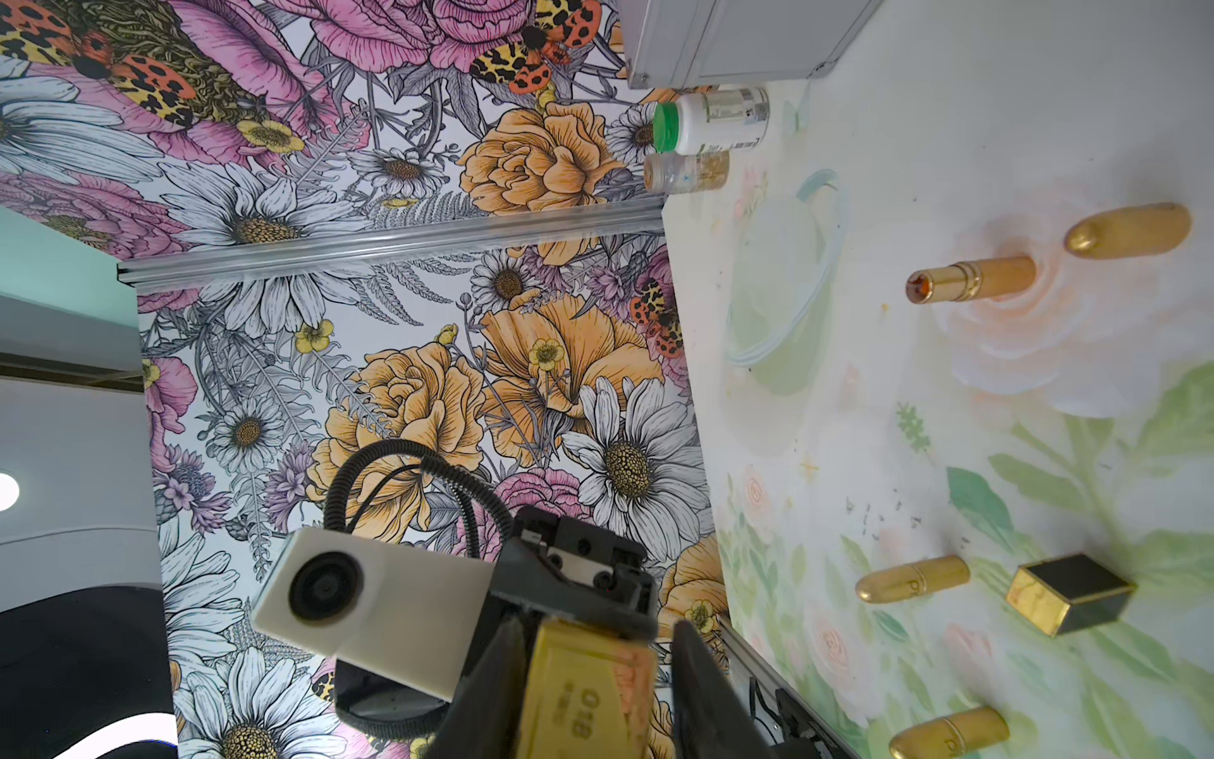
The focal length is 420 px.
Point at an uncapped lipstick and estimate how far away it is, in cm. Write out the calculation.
Position in the image: (965, 279)
Endpoints: (905, 288), (1037, 273)
Apparent size = sqrt((1037 - 905)^2 + (288 - 273)^2) = 133 px
Physical size ≈ 6.8 cm
Distance = focal length * physical size / apparent size = 420 * 6.8 / 133 = 21.5 cm
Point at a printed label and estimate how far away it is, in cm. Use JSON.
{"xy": [577, 703], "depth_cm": 8.0}
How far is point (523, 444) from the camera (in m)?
0.790
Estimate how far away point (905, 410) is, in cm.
31.2
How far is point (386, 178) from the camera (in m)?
0.641
